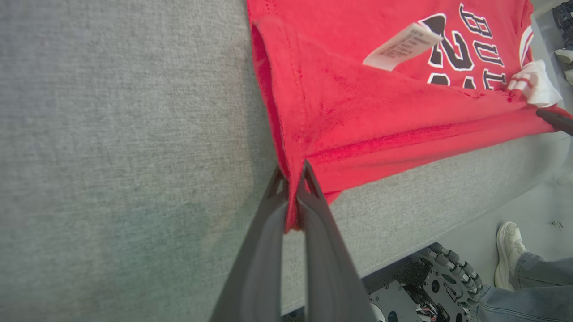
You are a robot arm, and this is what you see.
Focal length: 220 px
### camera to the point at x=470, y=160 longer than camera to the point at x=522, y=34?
No

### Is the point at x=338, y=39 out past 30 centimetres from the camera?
No

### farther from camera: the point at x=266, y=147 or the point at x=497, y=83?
The point at x=497, y=83

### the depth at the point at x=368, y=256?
14.8 centimetres

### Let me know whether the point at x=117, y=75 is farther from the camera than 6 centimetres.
Yes

